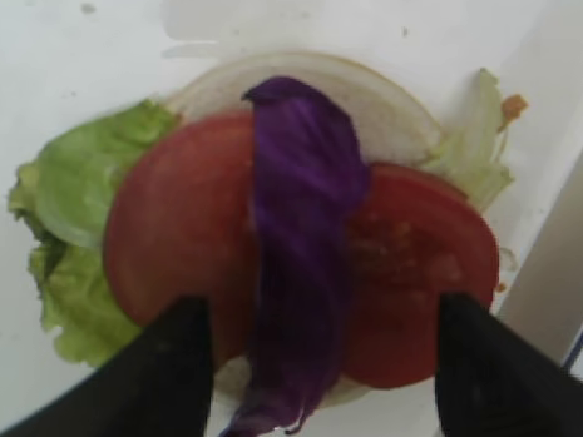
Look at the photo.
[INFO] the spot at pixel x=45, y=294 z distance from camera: 13.4 centimeters
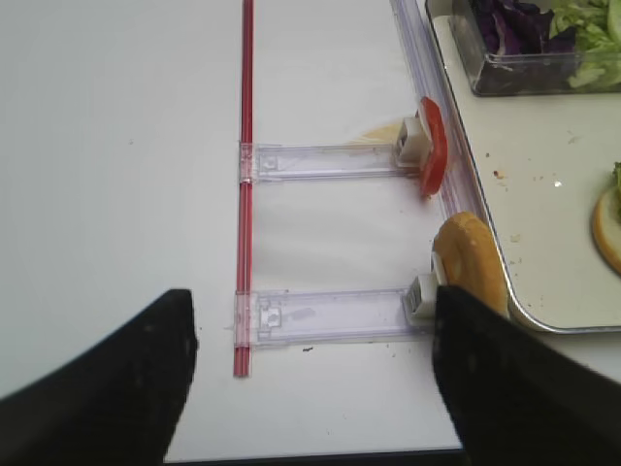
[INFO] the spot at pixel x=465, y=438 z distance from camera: 10.1 centimeters
